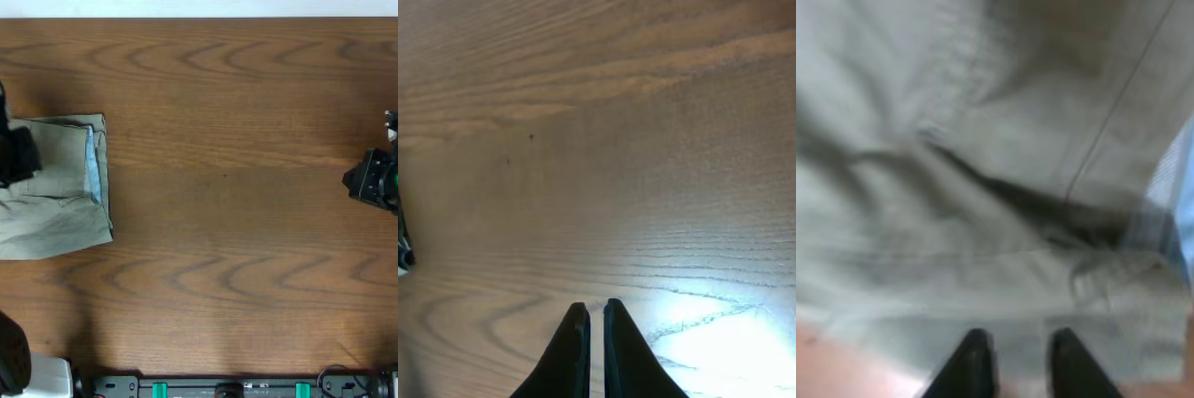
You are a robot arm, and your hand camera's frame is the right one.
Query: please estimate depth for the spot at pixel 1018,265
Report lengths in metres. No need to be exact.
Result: 0.22 metres
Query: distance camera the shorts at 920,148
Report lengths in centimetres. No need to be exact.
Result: 22 centimetres
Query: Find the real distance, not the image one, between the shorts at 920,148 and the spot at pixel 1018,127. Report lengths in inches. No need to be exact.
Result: 2 inches
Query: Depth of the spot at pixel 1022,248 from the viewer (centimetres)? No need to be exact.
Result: 22 centimetres
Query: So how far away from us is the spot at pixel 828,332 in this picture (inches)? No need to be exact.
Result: 10 inches
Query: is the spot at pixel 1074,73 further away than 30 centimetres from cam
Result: Nope
